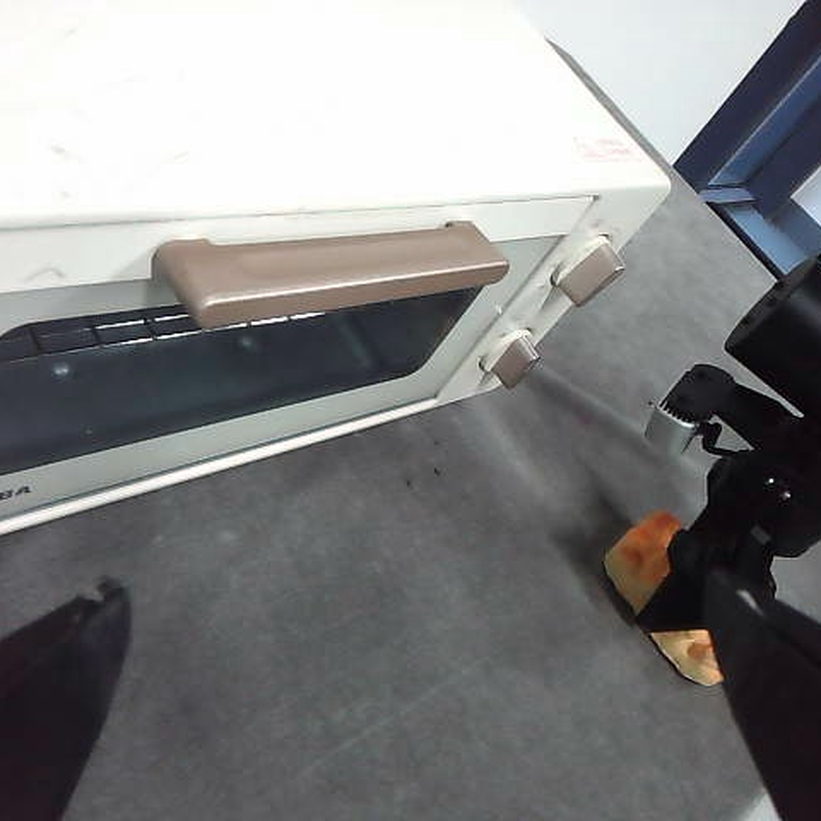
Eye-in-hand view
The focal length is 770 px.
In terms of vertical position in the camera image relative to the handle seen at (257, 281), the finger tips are further down.
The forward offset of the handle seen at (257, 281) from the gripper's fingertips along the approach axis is 123 mm.
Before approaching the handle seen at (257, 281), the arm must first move 49 mm left and 27 mm up.
